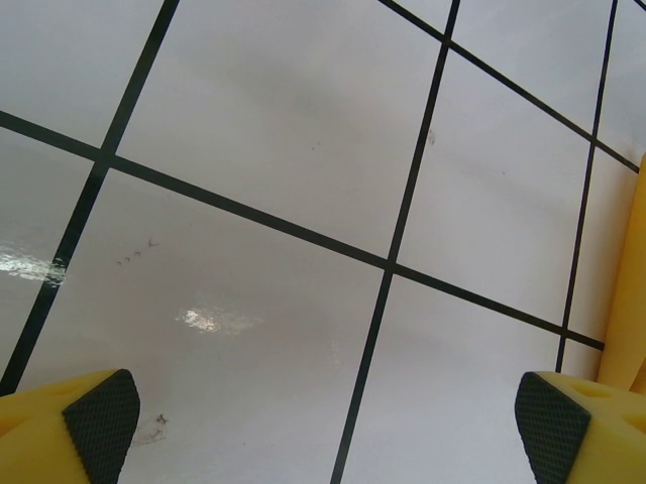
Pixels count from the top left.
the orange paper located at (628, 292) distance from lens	8 inches
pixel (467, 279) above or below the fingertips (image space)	above
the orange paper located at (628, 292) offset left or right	6 inches right
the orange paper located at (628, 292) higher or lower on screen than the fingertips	higher
